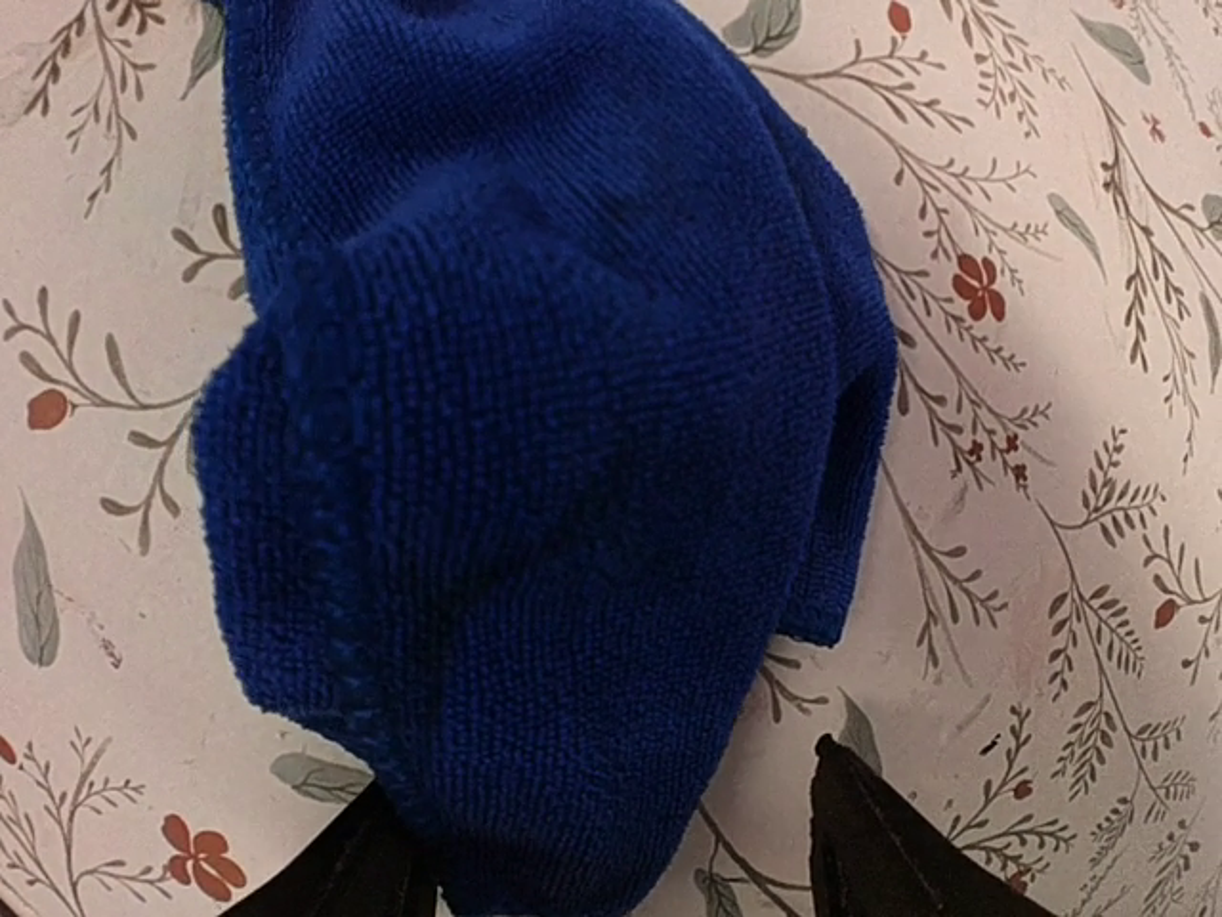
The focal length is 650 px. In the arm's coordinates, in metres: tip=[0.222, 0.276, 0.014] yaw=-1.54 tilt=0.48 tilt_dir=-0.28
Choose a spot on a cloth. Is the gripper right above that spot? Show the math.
Cloth: pixel (541, 421)
Where the gripper would land: (622, 786)
Gap right in the image ≈ -0.012 m
Gap up in the image ≈ 0.054 m
Image right, in the arm's axes = (cos(yaw), sin(yaw)) = (cos(-1.54), sin(-1.54)) = (0.031, -1.000)
Image up, in the arm's axes = (-sin(yaw), cos(yaw)) = (1.000, 0.031)
Move = gap right × image right + gap up × image up = -0.012 × (0.031, -1.000) + 0.054 × (1.000, 0.031) = (0.054, 0.014) m
Target = tip + move = (0.222, 0.276) + (0.054, 0.014) = (0.276, 0.290) m
Length of the move = √(0.054² + 0.014²) = 0.056 m
Lined up (within 0.02 m)? 0.056 ≥ 0.02, so no
